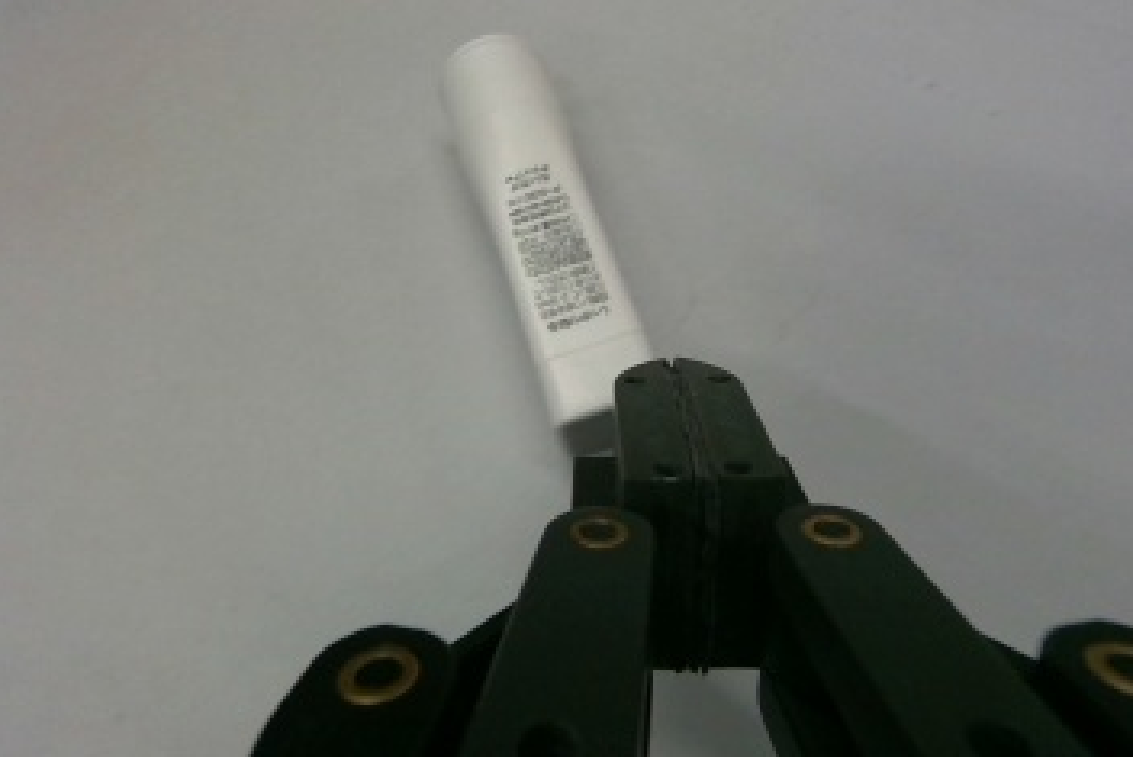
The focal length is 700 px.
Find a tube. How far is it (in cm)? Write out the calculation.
Position in the image: (545, 227)
Edge pixels: (496, 245), (593, 210)
Size in the image = √((593 − 496)² + (245 − 210)²) = 103 px
Physical size ≈ 2.2 cm
Distance = focal length × physical size ÷ size in the image = 700 × 2.2 ÷ 103 = 15.0 cm
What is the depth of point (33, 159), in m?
0.179
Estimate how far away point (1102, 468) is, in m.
0.118
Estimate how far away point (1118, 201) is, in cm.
14.2
